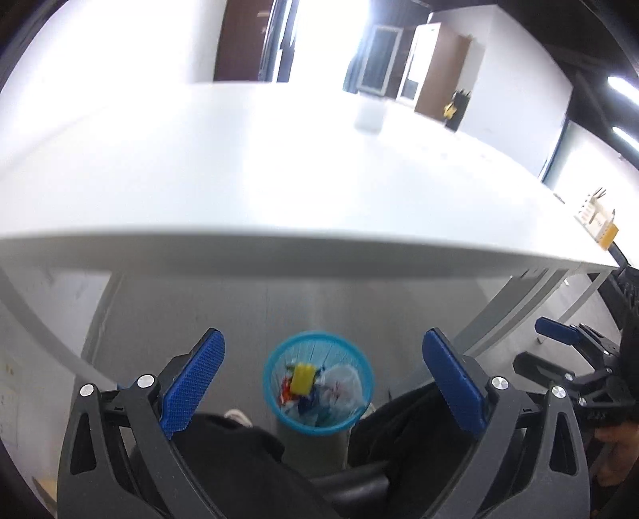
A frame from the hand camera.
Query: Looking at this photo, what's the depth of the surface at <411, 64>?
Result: 1.927 meters
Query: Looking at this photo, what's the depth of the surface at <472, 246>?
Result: 0.178 meters
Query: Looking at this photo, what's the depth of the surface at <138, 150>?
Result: 0.184 meters
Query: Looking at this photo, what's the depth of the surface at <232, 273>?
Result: 0.151 meters
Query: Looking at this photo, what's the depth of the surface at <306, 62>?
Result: 2.470 meters
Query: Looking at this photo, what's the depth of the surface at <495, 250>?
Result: 0.189 meters
